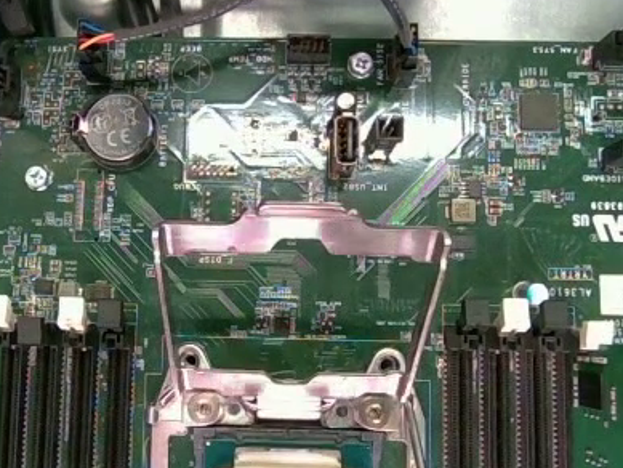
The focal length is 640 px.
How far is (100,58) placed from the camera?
0.179 m

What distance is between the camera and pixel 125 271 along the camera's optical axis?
17.9 cm

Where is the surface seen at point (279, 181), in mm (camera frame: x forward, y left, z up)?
(186, 10, 15)

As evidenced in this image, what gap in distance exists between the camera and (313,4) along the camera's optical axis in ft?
0.687

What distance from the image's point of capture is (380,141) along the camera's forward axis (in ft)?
0.602

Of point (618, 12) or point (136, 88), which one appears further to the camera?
point (618, 12)

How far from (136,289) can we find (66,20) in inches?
3.81

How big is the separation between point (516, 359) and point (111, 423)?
113 millimetres

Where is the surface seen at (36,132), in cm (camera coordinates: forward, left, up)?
(18.3, 8.2, 3.0)

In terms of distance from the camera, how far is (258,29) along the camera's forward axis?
0.678 ft

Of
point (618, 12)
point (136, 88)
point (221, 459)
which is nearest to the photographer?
point (221, 459)

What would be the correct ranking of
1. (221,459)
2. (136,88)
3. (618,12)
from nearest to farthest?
(221,459) → (136,88) → (618,12)

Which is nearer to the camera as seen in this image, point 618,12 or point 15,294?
point 15,294

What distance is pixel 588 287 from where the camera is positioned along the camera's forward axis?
0.188 meters

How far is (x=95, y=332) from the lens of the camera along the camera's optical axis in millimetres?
169

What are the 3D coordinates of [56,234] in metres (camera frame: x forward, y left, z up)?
(0.179, 0.074, 0.000)

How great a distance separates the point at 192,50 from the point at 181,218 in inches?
2.02

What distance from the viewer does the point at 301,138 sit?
0.619ft

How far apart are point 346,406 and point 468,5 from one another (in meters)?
0.133

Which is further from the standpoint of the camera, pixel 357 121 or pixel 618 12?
pixel 618 12

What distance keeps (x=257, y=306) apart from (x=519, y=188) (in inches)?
3.28

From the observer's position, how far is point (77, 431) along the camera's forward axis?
0.551 ft
